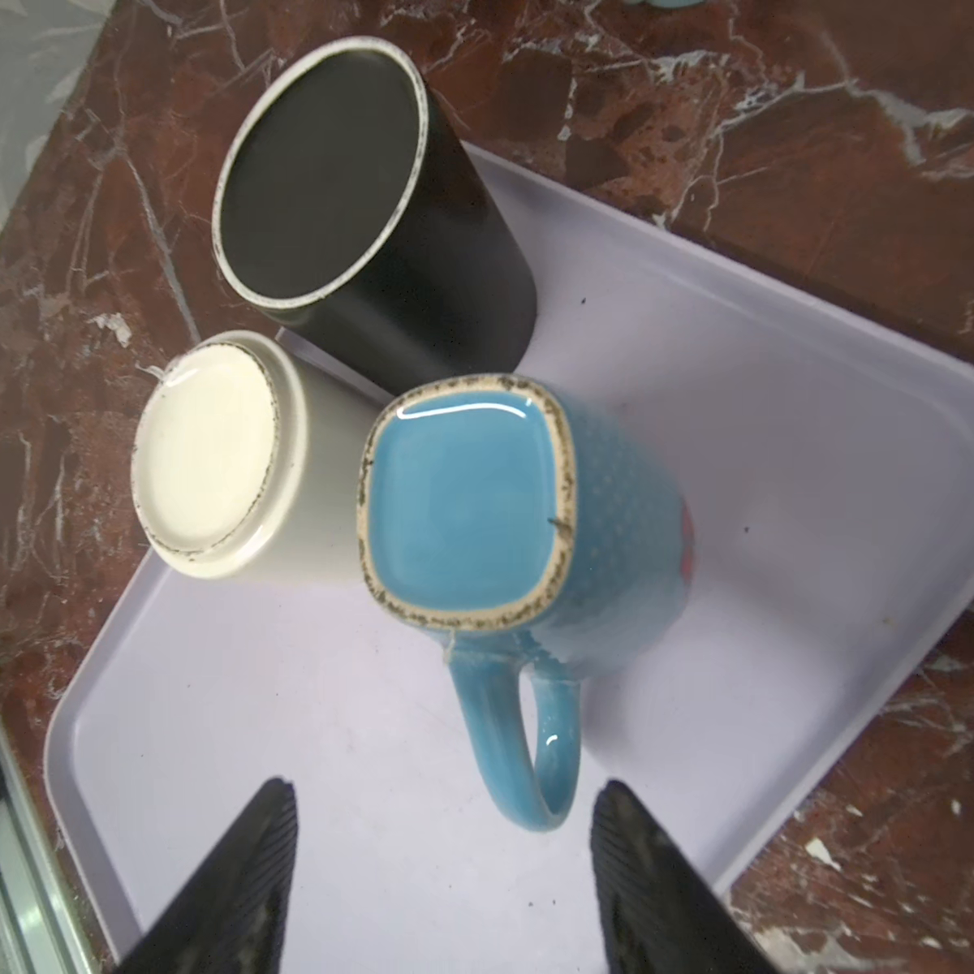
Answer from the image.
the black mug @ (361, 234) along-axis offset from the jaw tips (cm):
10.1
lateral gap from the gripper to the flowered blue mug @ (523, 515) (cm):
right: 1.8
hand lateral shift for the black mug @ (361, 234) (cm):
left: 1.8
TCP to the flowered blue mug @ (523, 515) along tool axis (cm):
3.1
Image vertical correction to aim the fingers at the flowered blue mug @ (523, 515):
up
